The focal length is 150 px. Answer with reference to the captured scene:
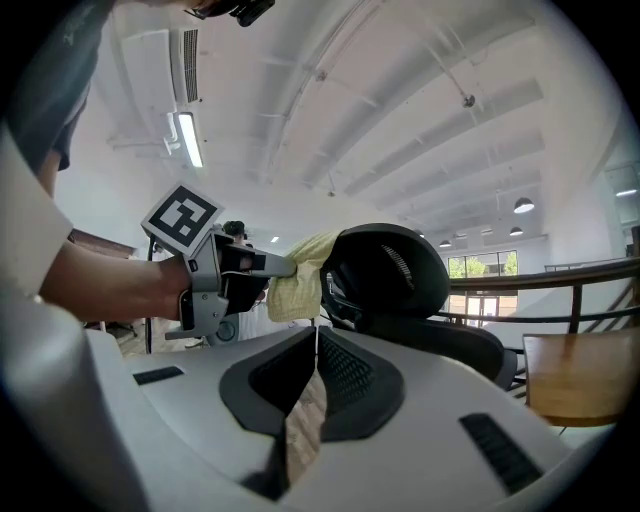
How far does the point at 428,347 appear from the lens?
0.163 m

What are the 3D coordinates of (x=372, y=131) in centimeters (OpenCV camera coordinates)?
(98.9, -230.0, 232.2)

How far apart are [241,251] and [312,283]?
0.334 ft

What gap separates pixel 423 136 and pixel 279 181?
11.489ft

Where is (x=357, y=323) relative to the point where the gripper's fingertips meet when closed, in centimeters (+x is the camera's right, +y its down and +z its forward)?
(7.5, 7.6, 15.2)

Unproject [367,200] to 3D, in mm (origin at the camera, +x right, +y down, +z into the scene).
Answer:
(1504, -1671, 4547)

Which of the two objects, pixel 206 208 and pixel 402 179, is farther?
pixel 402 179

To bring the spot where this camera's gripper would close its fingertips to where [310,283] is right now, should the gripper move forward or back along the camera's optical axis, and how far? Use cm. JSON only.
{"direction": "forward", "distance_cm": 10.0}

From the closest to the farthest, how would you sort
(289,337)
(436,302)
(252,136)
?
1. (289,337)
2. (436,302)
3. (252,136)

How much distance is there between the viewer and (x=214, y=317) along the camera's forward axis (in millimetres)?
131

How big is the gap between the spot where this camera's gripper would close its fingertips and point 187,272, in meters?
0.119

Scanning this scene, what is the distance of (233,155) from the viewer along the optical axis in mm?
2651

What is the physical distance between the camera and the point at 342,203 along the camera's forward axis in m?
4.535

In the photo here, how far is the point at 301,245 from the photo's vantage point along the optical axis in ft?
0.720

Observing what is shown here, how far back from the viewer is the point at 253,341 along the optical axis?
2.85 inches

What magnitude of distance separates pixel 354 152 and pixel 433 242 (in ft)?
16.002

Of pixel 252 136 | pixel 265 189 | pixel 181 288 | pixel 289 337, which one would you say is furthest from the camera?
pixel 265 189

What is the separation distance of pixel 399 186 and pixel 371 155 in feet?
4.672

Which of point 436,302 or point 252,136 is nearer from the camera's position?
point 436,302

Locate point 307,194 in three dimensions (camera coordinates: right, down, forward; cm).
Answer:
(-36.0, -166.2, 411.9)

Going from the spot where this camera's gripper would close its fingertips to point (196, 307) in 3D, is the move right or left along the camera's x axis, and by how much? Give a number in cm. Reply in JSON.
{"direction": "left", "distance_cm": 11.4}

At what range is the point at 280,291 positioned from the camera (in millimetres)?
211

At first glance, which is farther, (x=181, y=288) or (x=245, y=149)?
(x=245, y=149)

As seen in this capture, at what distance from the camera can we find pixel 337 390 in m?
0.072

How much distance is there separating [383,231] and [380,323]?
0.511 ft

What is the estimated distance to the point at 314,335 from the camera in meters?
0.097

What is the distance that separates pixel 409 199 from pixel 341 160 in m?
2.494
